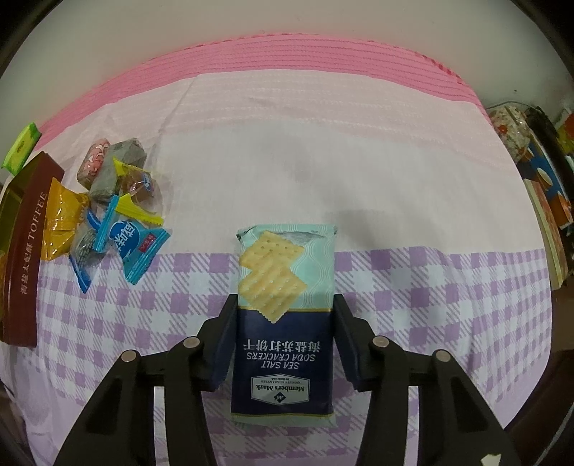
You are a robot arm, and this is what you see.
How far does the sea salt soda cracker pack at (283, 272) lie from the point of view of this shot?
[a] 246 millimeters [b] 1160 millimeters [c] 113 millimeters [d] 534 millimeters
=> c
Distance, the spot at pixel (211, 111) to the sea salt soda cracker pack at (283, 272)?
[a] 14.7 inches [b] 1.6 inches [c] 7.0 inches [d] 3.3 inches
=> c
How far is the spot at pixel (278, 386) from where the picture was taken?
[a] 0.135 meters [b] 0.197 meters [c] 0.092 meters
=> c
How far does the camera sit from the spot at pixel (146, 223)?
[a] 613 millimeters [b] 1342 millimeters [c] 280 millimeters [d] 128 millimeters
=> d
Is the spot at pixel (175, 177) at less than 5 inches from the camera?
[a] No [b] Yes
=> a
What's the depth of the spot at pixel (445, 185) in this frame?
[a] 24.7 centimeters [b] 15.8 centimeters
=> b
